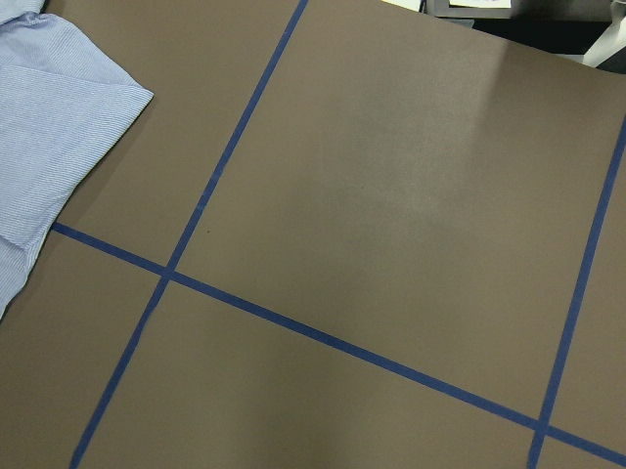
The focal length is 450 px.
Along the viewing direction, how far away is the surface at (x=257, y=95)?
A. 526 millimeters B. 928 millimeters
A

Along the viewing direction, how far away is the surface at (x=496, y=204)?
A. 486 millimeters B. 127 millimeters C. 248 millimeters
A

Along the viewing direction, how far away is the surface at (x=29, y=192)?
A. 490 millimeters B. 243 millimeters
A

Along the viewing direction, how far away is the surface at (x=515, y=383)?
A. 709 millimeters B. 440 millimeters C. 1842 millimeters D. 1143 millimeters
B

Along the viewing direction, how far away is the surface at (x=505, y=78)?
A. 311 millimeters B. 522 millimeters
B

